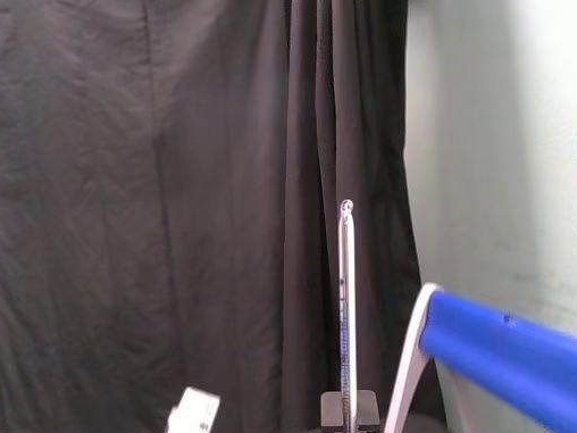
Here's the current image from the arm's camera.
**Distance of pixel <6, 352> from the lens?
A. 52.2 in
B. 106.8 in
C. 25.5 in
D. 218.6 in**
A. 52.2 in

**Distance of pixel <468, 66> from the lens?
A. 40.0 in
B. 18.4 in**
A. 40.0 in

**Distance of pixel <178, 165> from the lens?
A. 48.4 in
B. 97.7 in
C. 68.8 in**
A. 48.4 in

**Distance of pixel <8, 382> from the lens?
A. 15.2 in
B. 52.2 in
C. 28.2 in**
B. 52.2 in

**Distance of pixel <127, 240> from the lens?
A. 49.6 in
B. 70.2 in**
A. 49.6 in

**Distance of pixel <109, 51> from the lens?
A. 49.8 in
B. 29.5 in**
A. 49.8 in

